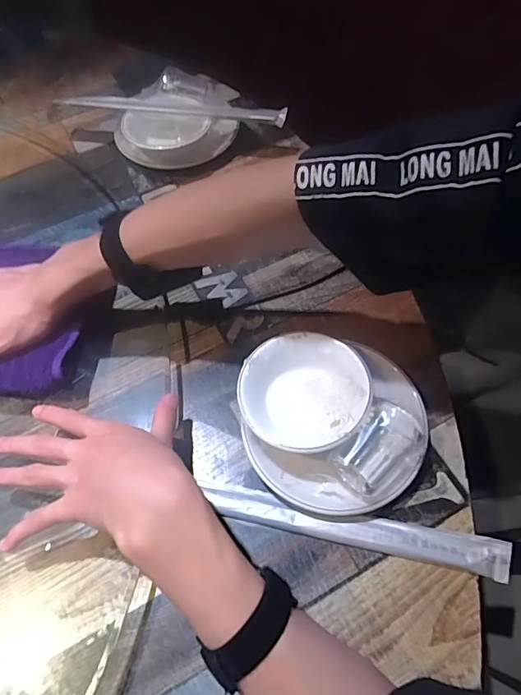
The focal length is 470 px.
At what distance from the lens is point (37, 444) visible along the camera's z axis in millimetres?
373

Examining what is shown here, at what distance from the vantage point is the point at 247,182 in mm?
339

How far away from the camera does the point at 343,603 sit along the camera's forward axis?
0.363 metres

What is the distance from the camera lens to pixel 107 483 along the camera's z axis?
31.0 cm

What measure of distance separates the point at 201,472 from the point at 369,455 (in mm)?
146

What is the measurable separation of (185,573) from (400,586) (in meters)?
0.188

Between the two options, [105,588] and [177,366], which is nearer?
[105,588]

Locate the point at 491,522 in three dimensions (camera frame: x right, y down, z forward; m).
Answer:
(0.249, 0.188, 0.504)

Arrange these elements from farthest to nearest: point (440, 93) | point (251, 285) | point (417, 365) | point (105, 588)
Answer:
point (440, 93) → point (251, 285) → point (417, 365) → point (105, 588)

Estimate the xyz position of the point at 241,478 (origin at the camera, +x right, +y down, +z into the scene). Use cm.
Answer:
(-1.7, 11.5, 41.1)

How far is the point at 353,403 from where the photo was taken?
0.387 m

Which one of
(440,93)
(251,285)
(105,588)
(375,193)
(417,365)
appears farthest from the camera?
(440,93)

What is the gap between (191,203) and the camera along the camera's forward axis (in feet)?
1.168

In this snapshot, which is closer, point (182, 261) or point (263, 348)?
point (182, 261)

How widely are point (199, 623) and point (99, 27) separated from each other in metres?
0.921

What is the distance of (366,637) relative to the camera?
35.2 cm

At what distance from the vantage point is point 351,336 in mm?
486

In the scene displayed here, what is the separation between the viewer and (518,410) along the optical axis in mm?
564

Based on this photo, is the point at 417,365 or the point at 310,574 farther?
the point at 417,365

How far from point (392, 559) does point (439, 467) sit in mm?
91

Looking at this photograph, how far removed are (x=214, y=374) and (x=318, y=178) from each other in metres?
0.225

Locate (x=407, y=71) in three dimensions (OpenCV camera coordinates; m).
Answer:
(0.221, -0.416, 0.705)

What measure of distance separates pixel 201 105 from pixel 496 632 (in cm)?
68.9
